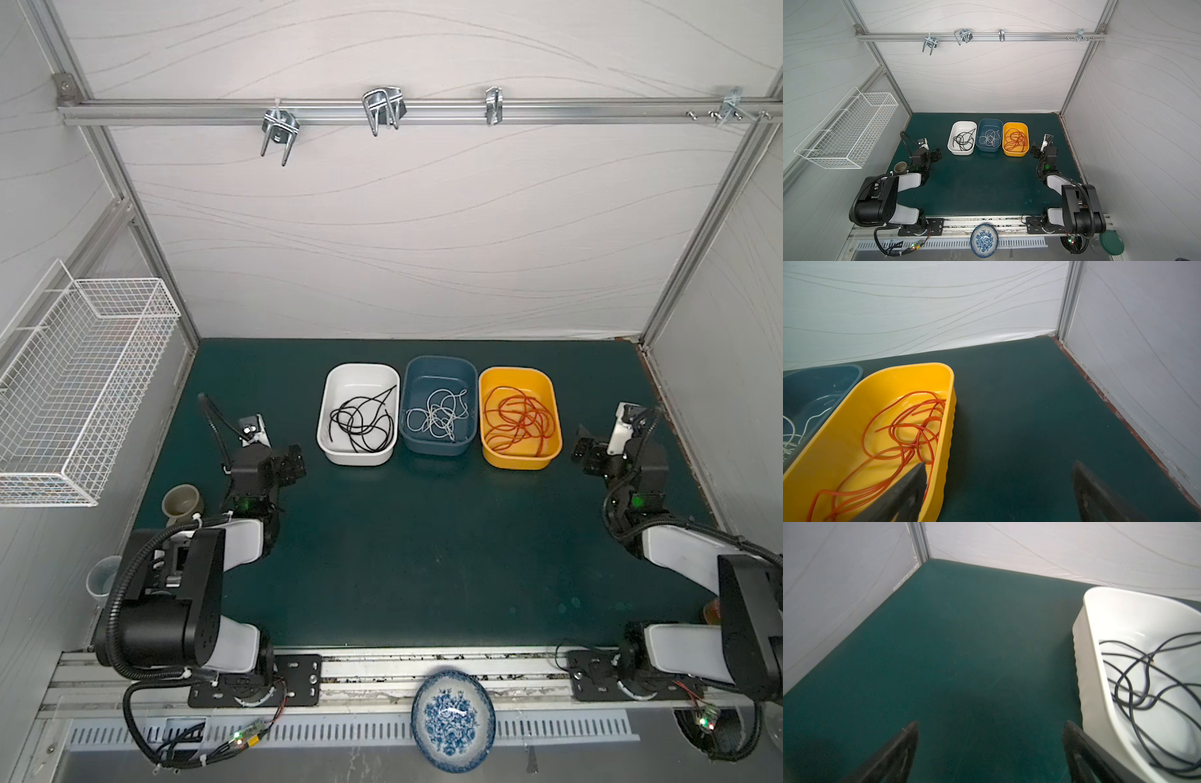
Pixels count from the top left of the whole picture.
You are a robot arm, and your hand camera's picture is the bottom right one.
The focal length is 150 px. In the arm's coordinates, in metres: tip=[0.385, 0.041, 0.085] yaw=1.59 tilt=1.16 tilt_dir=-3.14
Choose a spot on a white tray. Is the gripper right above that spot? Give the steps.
White tray: at (1092, 649)
Spot straight below the gripper: (985, 750)
Error right in the image ≈ 0.116 m
Error up in the image ≈ 0.078 m
Image right, in the arm's axes = (cos(yaw), sin(yaw)) = (cos(1.59), sin(1.59)) = (-0.019, 1.000)
Image up, in the arm's axes = (-sin(yaw), cos(yaw)) = (-1.000, -0.019)
Move = error right × image right + error up × image up = 0.116 × (-0.019, 1.000) + 0.078 × (-1.000, -0.019) = (-0.080, 0.115) m
Goal = tip + move = (0.385, 0.041) + (-0.080, 0.115) = (0.305, 0.156) m
Length of the move = √((-0.080)² + 0.115²) = 0.140 m
Lined up (within 0.02 m)? 0.140 ≥ 0.02, so no
